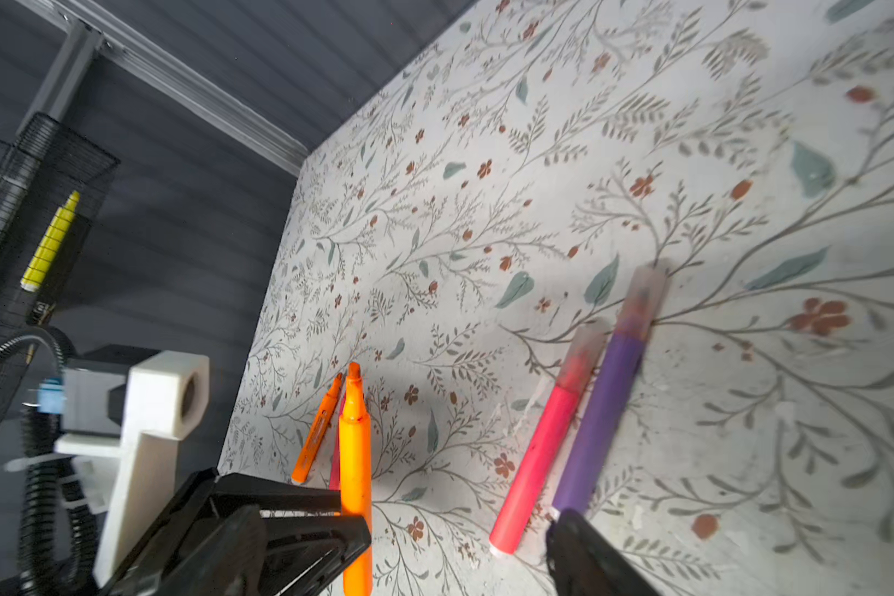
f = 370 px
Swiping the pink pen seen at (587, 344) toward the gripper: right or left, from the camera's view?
left
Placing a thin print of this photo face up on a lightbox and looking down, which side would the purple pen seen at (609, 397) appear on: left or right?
right
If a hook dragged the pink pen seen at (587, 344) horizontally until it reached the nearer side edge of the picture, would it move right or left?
right
